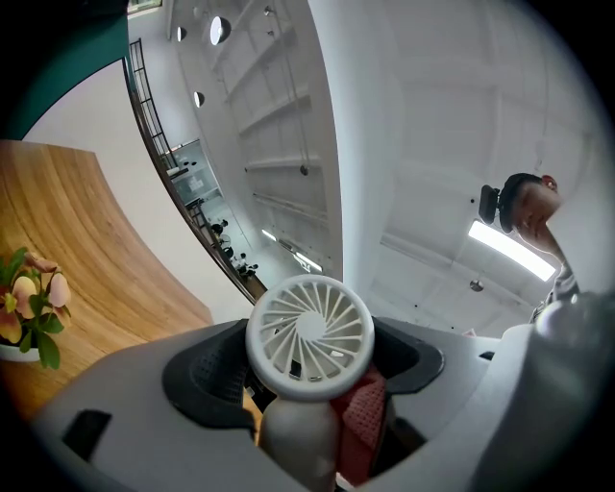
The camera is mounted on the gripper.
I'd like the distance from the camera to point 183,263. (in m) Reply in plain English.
0.63 metres from the camera.
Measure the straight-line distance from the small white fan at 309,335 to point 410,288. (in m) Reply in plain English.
Straight line: 3.83 metres.
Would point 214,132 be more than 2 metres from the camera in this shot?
yes
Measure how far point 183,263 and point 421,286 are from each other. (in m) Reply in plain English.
Best guess: 3.83 metres.
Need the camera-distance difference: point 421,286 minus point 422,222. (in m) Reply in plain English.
Looks like 0.52 metres.
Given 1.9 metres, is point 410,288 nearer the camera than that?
no
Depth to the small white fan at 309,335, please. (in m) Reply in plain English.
That's 0.09 metres.
